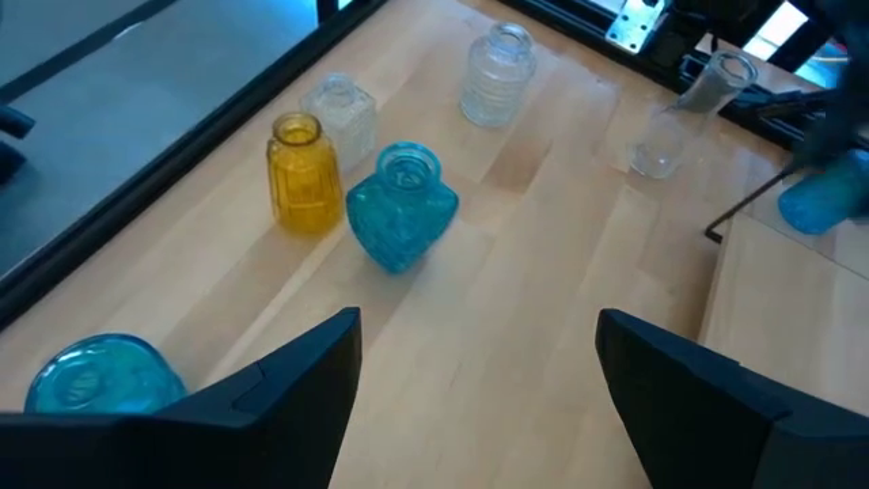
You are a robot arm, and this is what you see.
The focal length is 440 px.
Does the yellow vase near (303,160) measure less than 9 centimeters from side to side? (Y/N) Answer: Y
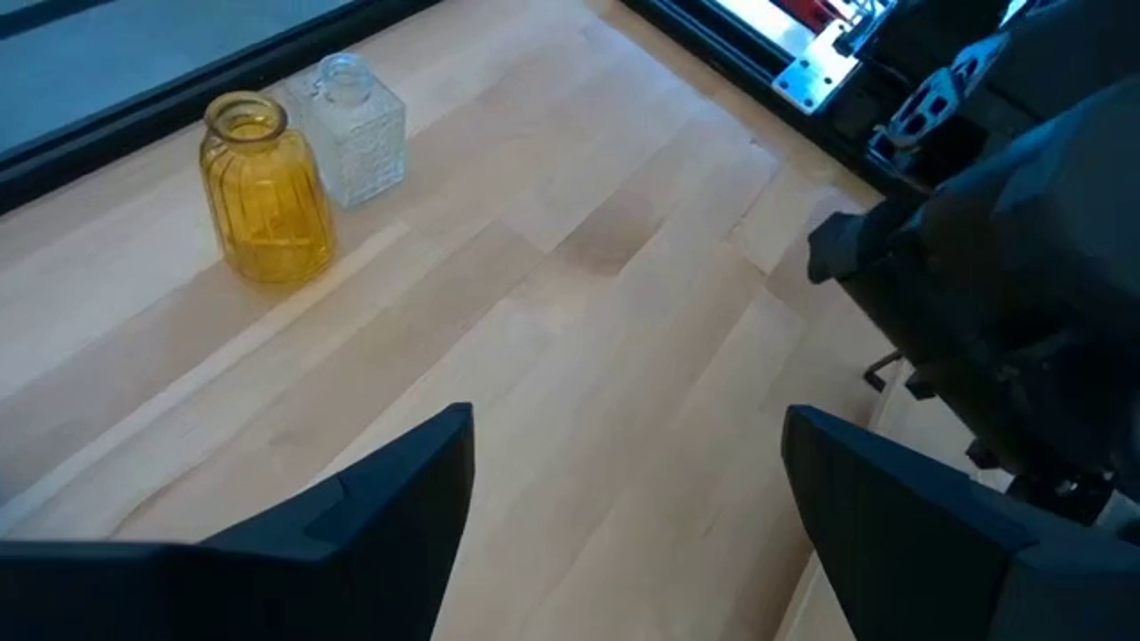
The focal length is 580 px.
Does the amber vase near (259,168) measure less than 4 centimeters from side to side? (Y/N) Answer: N
